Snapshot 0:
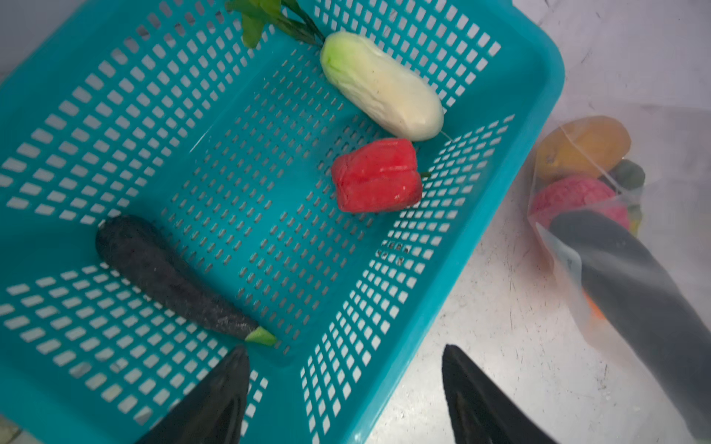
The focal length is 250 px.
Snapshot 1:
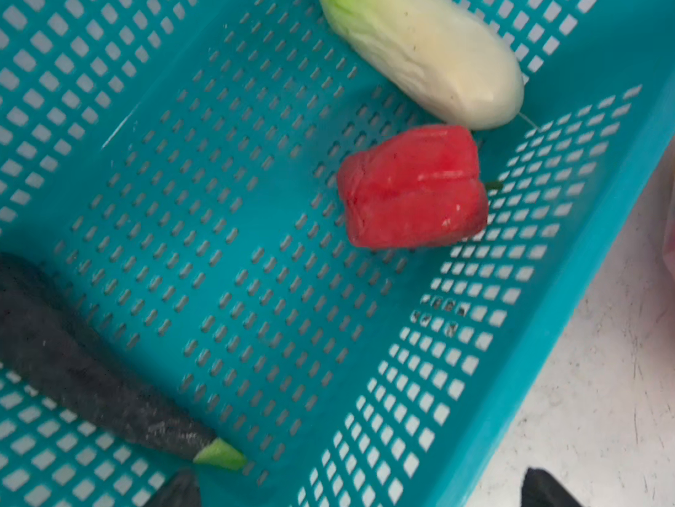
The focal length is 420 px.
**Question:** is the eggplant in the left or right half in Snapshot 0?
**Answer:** left

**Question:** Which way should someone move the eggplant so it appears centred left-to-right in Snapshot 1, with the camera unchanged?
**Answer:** right

